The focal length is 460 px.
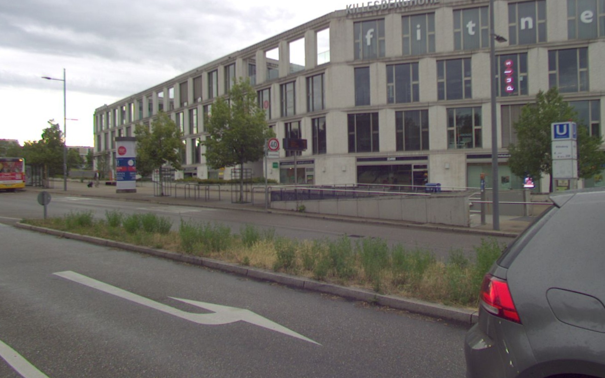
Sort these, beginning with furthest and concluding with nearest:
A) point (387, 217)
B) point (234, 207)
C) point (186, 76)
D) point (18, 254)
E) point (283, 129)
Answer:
point (186, 76) → point (283, 129) → point (234, 207) → point (387, 217) → point (18, 254)

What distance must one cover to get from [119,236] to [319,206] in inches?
394

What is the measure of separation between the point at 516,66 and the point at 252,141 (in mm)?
23212

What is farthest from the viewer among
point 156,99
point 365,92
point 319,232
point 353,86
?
point 156,99

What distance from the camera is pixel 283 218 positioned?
19.2 metres

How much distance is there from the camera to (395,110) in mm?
38636

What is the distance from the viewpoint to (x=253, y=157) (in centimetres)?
2603

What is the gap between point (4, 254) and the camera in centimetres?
898

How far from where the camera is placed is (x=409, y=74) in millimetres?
38299

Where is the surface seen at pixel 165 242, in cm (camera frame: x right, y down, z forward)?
(-278, 105, 959)

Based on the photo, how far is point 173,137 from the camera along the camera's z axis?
1209 inches

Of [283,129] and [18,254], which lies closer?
[18,254]

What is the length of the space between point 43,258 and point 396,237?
8.73m

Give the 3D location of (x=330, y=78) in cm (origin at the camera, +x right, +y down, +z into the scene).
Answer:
(251, -953, 4037)

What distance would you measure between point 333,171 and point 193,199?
14660 millimetres

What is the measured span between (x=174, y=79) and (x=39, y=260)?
61.9 metres

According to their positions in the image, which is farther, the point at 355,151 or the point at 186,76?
the point at 186,76

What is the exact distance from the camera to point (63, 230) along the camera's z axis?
11837mm

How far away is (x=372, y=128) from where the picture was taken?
39624 mm

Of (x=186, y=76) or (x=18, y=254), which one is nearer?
(x=18, y=254)

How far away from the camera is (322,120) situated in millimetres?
41198

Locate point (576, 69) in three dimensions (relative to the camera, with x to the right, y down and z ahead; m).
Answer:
(20.93, -8.89, 34.19)

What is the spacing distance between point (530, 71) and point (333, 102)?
15978 millimetres
